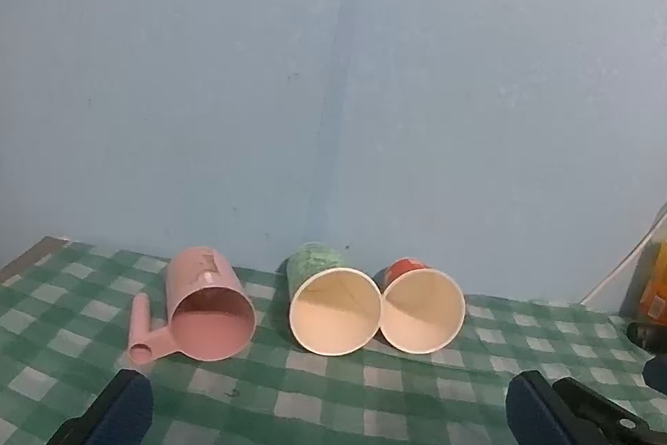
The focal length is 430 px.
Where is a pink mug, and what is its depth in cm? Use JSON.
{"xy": [212, 320], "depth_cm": 38.0}
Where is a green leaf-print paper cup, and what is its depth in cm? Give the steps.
Location: (335, 301)
Opposite edges: (291, 301), (380, 295)
Span in the image = √((380 - 291)² + (301 - 295)²) = 89 px
Actual span ≈ 8.5 cm
Depth = focal length · actual span / span in the image = 430 · 8.5 / 89 = 41.1 cm
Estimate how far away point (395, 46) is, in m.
0.439
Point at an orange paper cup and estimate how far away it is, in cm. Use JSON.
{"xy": [424, 301], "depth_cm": 43.3}
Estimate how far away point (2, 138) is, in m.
0.451
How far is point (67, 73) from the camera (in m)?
0.428
